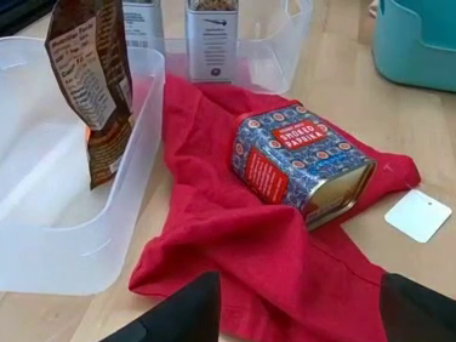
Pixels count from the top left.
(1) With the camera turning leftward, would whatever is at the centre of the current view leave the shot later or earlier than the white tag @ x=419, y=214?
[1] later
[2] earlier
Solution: [1] later
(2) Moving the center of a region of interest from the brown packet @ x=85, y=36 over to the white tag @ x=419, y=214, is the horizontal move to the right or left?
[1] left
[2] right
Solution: [2] right
